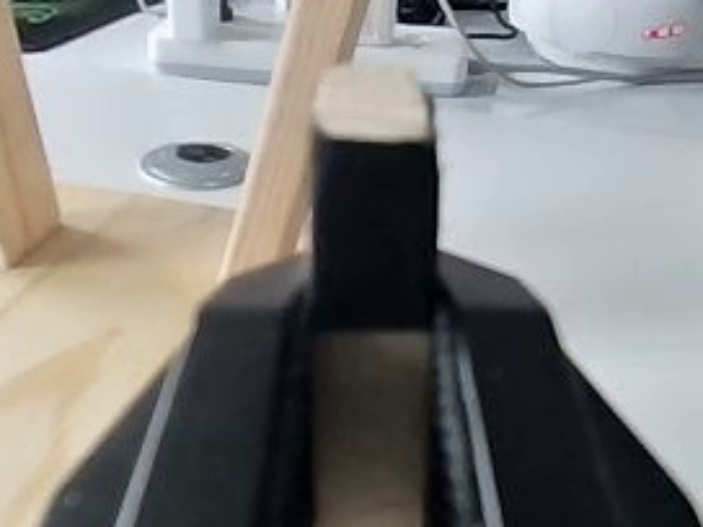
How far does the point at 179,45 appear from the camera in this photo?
516 millimetres

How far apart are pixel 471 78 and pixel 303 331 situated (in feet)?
1.491

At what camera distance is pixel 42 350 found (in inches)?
9.12

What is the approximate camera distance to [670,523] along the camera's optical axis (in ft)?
0.202

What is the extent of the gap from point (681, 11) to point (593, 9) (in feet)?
0.213

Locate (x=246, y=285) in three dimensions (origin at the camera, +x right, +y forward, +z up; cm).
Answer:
(-1.1, 8.4, -0.2)

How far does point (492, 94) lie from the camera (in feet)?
1.597

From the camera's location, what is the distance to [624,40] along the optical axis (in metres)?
0.545

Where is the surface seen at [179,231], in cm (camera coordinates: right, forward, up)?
(-6.4, 29.2, 1.2)

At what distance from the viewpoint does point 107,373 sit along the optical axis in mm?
225

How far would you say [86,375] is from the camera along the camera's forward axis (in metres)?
0.224

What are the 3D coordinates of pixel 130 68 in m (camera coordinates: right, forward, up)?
(-0.143, 0.504, 0.126)

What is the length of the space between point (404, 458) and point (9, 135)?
8.50 inches

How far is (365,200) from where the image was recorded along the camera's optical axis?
76mm

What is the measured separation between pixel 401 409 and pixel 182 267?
0.665ft

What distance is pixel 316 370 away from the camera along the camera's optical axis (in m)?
0.079
